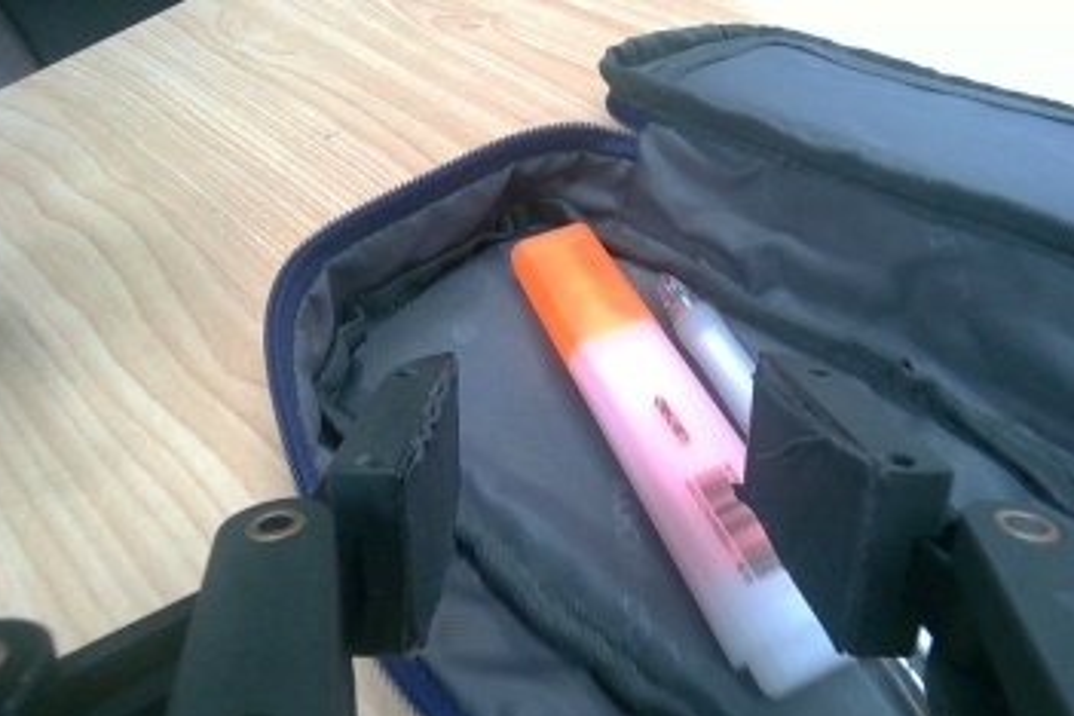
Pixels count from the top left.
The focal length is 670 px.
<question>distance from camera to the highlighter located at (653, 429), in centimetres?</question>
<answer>14.3 cm</answer>
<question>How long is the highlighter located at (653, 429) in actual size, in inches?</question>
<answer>4.7 in</answer>
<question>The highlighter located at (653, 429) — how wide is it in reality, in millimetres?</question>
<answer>24 mm</answer>
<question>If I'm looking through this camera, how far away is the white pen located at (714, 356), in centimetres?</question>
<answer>16.1 cm</answer>
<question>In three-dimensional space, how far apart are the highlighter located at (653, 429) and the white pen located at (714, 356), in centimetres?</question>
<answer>2.9 cm</answer>
